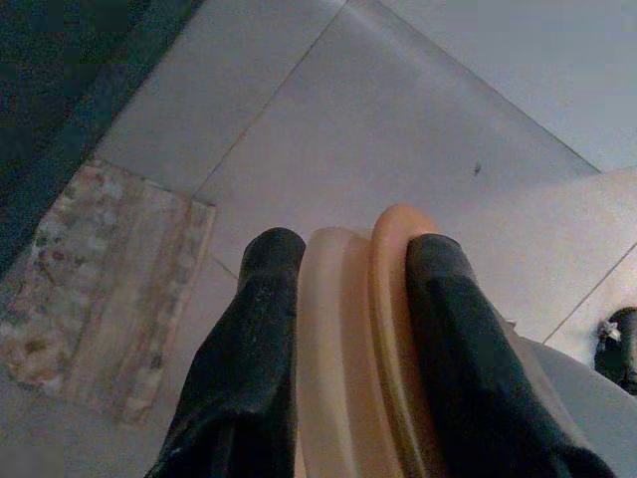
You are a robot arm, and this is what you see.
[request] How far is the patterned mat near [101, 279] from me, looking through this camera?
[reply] Around 0.707 meters
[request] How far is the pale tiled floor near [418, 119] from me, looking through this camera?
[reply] Around 0.640 meters
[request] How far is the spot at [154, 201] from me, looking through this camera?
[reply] Around 0.694 meters
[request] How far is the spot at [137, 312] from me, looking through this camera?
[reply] Around 0.703 meters
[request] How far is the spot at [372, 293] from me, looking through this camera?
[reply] Around 0.080 meters
